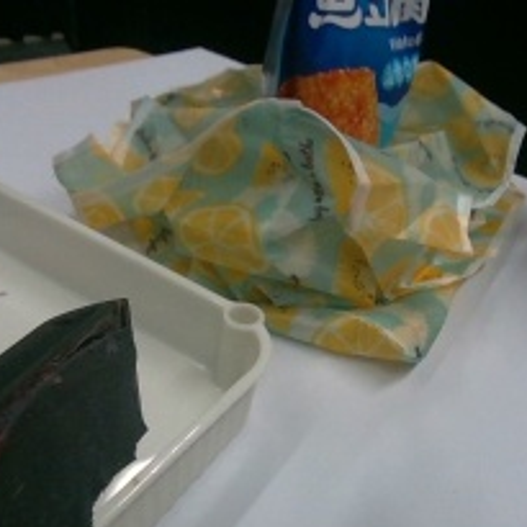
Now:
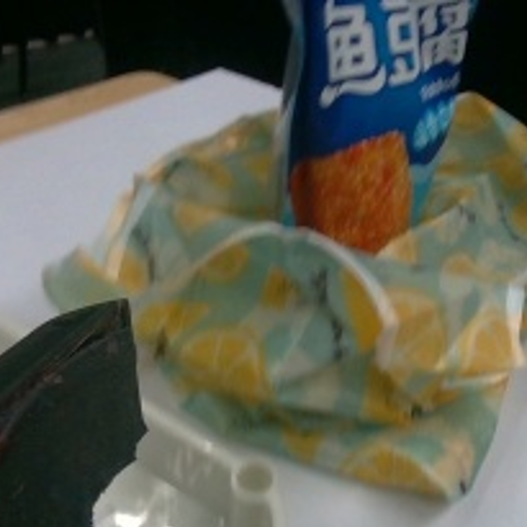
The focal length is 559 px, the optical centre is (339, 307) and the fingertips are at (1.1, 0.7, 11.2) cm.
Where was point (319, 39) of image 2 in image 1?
out of view
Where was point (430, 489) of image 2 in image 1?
[390, 350]
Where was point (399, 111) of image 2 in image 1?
[372, 51]
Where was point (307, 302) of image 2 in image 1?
[293, 174]
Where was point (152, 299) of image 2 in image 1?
[156, 174]
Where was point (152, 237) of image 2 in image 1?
[155, 136]
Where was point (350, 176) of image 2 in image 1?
[329, 97]
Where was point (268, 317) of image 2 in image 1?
[258, 193]
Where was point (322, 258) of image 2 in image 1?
[309, 127]
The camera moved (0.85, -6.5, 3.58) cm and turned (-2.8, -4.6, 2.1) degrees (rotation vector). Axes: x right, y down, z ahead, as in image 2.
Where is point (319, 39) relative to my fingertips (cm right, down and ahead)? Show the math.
Match in image 1: out of view, so can't triangulate
Estimated depth ≈ 20.9 cm
Right of the camera = (x - centre x) · depth / focal length = (319 - 339) · 20.9 / 559 = -0.7 cm
Down from the camera = (y - centre y) · depth / focal length = (39 - 307) · 20.9 / 559 = -10.0 cm
Offset = (right, down, depth) - fingertips = (-0.7, -10.0, 20.9) - (1.1, 0.7, 11.2) = (-1.8, -10.7, 9.7) cm
Between the fingers? no
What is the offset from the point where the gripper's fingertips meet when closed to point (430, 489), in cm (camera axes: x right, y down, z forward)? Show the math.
Match in image 1: (390, 350)
Lens distortion: small
With the camera's turn undone = (390, 350) rotated by (2.8, 4.6, -2.1) degrees = (437, 320)
Disparity in y = 320 - 489 = -169 px
Pixels from centre = 320 - 307 = 13 px
Depth = (focal length · move down - pixels from centre · move ahead) / disparity = (559 · (-6.5) - 13 · 3.58) / (-169) = (-3633.5 - 46.54) / (-169) = -3680.04 / (-169) = 21.8 cm
Right of the camera = (x - centre x) · depth / focal length = (430 - 339) · 21.8 / 559 = 3.5 cm
Down from the camera = (y - centre y) · depth / focal length = (489 - 307) · 21.8 / 559 = 7.1 cm
Offset = (right, down, depth) - fingertips = (3.5, 7.1, 21.8) - (1.1, 0.7, 11.2) = (2.4, 6.4, 10.6) cm
Between the fingers? no
